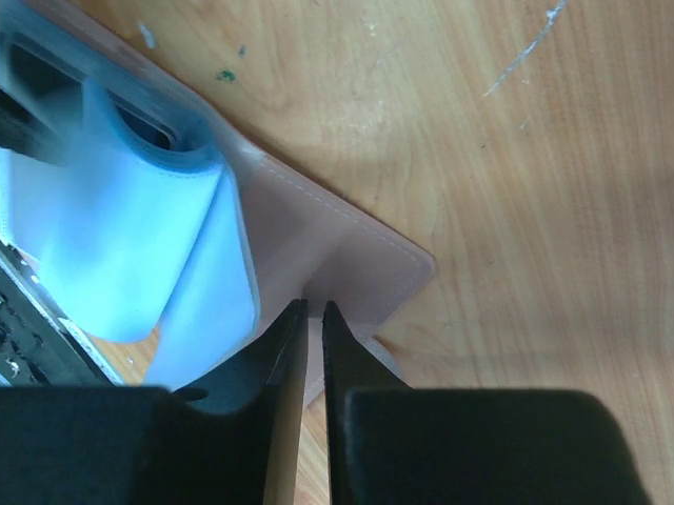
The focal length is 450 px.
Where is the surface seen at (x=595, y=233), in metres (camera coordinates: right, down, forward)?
(0.063, -0.005, 0.110)

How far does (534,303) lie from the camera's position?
127 millimetres

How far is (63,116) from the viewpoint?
12.4cm

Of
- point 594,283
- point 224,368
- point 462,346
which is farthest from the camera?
point 462,346

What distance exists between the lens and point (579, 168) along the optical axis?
10.3 cm

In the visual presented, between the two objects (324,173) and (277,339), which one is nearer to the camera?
(277,339)

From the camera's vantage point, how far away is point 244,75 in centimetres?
12.0

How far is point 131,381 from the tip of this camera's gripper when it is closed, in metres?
0.147

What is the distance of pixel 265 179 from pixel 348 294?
0.044 metres

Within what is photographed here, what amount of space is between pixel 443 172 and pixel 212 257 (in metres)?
0.074

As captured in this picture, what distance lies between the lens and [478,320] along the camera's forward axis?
13.7cm

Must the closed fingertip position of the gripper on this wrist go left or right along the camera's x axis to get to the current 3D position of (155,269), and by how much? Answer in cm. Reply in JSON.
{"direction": "left", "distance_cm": 5.0}

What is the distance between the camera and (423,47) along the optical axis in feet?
0.330

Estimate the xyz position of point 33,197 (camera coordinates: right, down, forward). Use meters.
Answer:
(-0.102, -0.018, 0.149)

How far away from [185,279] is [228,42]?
0.075 meters

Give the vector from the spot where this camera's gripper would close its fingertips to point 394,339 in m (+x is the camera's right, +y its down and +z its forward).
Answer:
(0.027, 0.011, 0.004)

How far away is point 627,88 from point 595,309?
5.8 cm

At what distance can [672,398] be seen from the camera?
0.128 metres

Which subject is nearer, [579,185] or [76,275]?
[579,185]

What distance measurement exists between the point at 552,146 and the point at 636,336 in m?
0.059

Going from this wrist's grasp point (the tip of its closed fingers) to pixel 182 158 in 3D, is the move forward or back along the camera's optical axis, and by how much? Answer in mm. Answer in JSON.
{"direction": "back", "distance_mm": 31}

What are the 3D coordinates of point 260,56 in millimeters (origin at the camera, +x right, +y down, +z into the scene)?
(-20, -50, 115)

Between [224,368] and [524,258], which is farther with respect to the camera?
[524,258]

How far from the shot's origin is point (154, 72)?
0.127 metres

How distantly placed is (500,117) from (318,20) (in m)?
0.048

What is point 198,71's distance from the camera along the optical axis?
0.124 metres

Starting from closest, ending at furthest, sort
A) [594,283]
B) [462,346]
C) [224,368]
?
[224,368] < [594,283] < [462,346]
